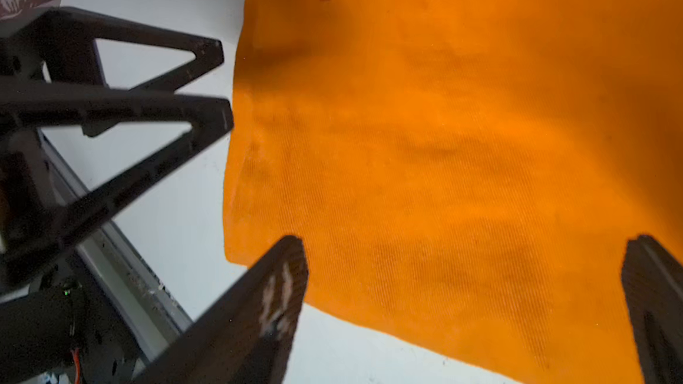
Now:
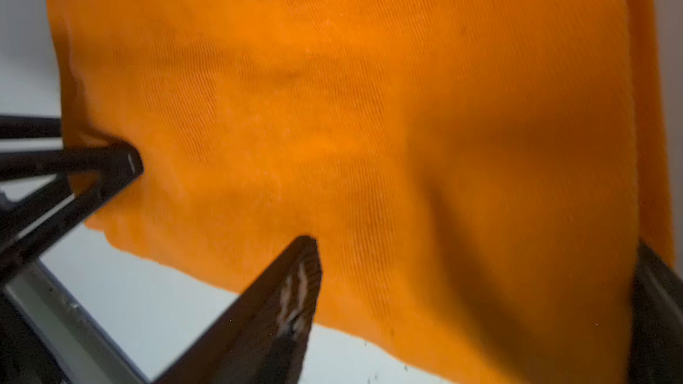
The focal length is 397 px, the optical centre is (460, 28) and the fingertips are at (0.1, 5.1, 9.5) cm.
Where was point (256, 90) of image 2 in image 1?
[412, 161]
